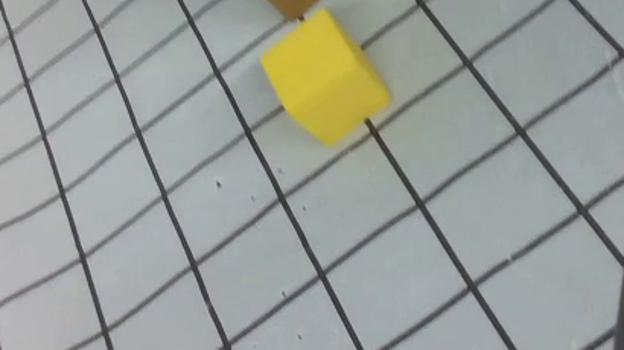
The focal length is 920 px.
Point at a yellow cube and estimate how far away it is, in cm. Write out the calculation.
Location: (321, 73)
Edges: (289, 34), (357, 124)
Size in the image = √((357 − 289)² + (124 − 34)²) = 113 px
Actual size ≈ 4.8 cm
Distance = focal length × actual size / size in the image = 920 × 4.8 / 113 = 39.1 cm
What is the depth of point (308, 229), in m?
0.381
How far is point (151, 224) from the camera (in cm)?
41.8
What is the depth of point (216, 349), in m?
0.374
